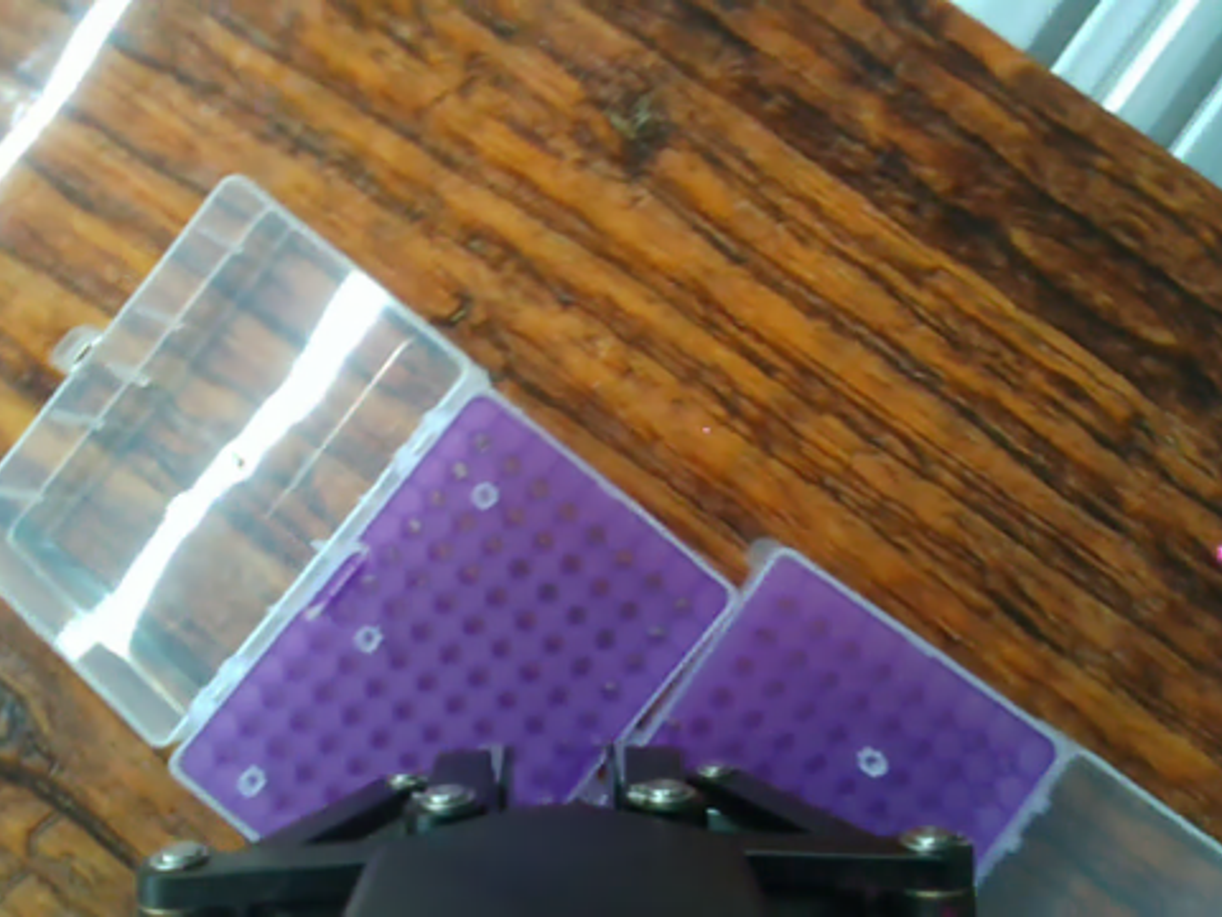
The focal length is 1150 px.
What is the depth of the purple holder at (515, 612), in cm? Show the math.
Physical size ≈ 7.6 cm
Edges: (331, 578), (578, 783)
Size in pixels = √((578 − 331)² + (783 − 578)²) = 321 px
Distance from the camera = focal length × physical size ÷ size in pixels = 1150 × 7.6 ÷ 321 = 27.2 cm
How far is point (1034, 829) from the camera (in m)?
0.311
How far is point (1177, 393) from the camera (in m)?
0.311
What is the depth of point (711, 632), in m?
0.273
